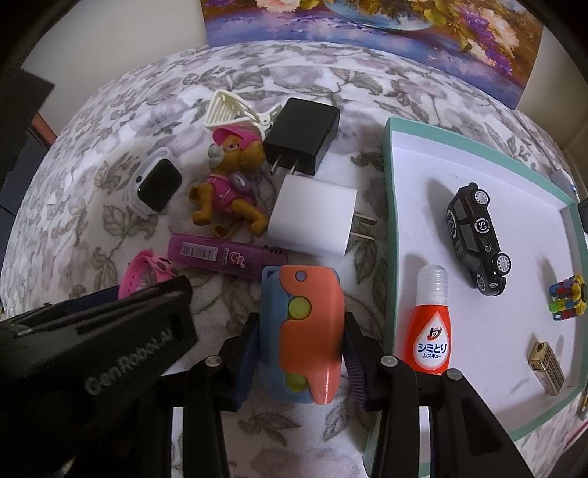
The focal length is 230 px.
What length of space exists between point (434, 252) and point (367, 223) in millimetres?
49

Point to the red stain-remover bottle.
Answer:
(430, 327)

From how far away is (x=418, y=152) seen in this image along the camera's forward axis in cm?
15.1

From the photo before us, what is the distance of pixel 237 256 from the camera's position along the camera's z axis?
0.13m

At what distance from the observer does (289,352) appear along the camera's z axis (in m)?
0.10

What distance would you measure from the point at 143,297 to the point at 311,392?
85 millimetres

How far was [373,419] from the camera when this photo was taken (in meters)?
0.10

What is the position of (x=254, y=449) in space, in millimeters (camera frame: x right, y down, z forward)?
(-27, 117, 101)

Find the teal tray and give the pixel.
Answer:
(389, 220)

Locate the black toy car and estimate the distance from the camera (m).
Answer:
[477,239], 0.102 m

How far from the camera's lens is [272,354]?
0.10 metres

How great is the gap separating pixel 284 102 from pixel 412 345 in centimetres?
21.5

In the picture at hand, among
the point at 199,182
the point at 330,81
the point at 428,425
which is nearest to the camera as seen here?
the point at 428,425

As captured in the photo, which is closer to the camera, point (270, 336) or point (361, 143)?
point (270, 336)

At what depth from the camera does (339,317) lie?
0.331ft

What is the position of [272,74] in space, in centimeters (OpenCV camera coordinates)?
(-2.8, -20.4, 18.8)

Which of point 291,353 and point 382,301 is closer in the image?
point 291,353

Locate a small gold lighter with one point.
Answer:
[547,362]

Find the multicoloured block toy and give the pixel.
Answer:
(567, 298)

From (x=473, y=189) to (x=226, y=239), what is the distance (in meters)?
0.16

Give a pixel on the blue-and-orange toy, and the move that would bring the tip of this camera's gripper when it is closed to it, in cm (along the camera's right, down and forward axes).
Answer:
(305, 331), offset (0.2, -0.4, -3.1)

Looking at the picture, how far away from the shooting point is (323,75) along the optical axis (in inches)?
7.25

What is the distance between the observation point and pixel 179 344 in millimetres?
60
